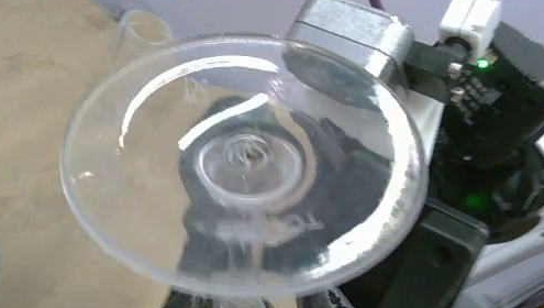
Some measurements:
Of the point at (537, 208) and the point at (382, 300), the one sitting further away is the point at (537, 208).
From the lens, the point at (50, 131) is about 61.8 cm away.
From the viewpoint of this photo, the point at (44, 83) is 66.9 cm away.
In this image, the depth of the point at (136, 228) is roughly 8.2 cm.
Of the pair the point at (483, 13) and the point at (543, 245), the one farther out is the point at (543, 245).
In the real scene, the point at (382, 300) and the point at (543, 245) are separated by 37.0 cm, point to point.
